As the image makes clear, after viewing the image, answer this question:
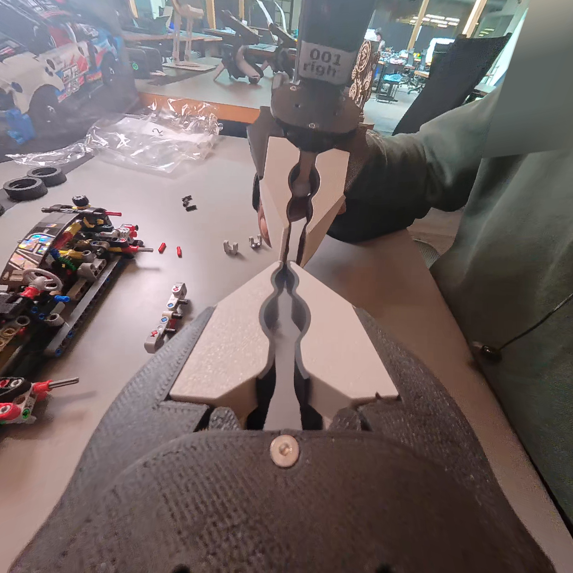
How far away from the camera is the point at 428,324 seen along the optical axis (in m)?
0.258

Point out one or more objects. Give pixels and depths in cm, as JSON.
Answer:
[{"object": "plastic bag", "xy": [149, 139], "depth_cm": 48.0}, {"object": "part-built lego car", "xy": [62, 263], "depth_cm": 22.2}]

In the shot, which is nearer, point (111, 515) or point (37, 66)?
point (111, 515)

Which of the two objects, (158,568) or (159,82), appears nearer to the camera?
(158,568)

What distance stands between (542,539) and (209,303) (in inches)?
11.44

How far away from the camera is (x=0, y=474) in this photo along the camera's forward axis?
0.143 metres

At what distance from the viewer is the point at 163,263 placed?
0.279 meters

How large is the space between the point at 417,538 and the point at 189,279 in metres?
0.265

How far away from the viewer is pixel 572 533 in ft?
0.505

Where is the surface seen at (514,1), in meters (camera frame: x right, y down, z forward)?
(3.798, -4.743, 4.007)

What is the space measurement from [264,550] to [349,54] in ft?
0.821

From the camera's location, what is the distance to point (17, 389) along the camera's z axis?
15.1 cm

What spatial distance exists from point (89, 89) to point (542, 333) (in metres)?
0.763

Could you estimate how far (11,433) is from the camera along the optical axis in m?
0.157

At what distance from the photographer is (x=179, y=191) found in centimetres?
39.9

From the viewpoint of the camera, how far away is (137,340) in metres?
0.210

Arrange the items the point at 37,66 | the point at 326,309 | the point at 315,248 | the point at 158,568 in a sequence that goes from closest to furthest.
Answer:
1. the point at 158,568
2. the point at 326,309
3. the point at 315,248
4. the point at 37,66

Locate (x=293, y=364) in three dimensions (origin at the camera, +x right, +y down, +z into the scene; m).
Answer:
(0.006, 0.068, 0.210)
